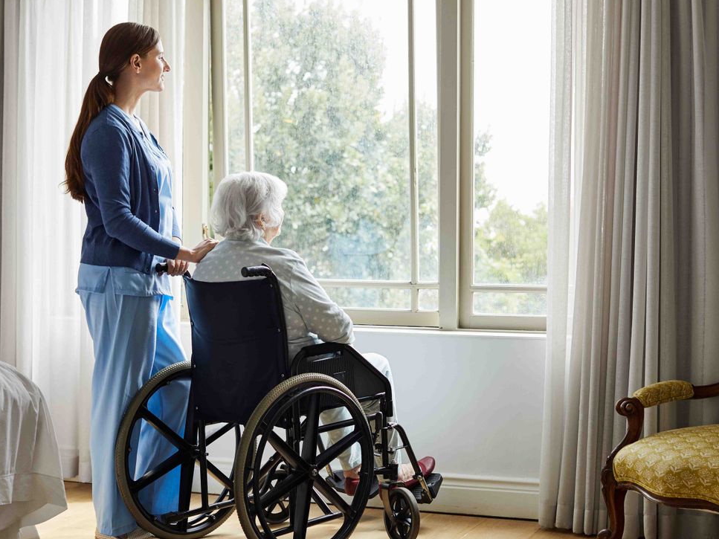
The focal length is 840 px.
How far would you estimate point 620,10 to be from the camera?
9.63 feet

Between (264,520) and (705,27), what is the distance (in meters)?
2.19

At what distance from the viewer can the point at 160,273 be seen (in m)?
2.80

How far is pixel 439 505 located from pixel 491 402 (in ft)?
1.49

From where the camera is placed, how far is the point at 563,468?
9.88ft

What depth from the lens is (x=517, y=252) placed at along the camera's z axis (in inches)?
132

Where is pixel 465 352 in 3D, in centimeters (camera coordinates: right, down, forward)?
(42, 32, 327)

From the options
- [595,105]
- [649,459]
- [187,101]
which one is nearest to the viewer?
[649,459]

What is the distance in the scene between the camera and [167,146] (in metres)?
3.47

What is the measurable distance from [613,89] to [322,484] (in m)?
1.69

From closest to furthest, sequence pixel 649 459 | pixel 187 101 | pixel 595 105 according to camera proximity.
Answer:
pixel 649 459, pixel 595 105, pixel 187 101

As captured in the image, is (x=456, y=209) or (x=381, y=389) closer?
(x=381, y=389)

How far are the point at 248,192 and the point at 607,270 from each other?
1296 millimetres

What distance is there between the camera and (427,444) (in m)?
3.33

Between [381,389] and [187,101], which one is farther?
[187,101]

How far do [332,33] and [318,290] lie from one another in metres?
1.40

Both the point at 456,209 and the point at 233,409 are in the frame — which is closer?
the point at 233,409

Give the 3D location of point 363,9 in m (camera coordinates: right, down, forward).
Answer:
(0.02, -1.09, 3.48)

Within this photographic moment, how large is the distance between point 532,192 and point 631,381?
0.86 meters

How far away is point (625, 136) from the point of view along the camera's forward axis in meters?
2.91

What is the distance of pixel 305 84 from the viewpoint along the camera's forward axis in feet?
11.7

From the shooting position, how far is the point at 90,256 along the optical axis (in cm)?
275

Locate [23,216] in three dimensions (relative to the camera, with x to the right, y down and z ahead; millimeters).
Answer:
(-1458, -229, 3647)
